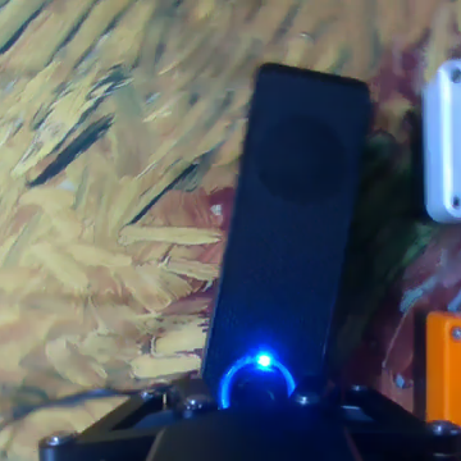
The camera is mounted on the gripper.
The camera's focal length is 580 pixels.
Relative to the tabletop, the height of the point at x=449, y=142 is 6.4 centimetres.
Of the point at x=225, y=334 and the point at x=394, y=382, the point at x=394, y=382 is lower.
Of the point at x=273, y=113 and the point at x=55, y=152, the point at x=55, y=152 is lower.
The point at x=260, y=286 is 5.7 centimetres above the tabletop.
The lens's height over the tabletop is 32.7 centimetres.
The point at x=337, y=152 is 5.7 centimetres above the tabletop.
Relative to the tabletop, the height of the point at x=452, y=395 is 6.4 centimetres.
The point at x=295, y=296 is 5.7 centimetres above the tabletop.
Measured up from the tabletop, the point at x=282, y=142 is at 5.7 centimetres.
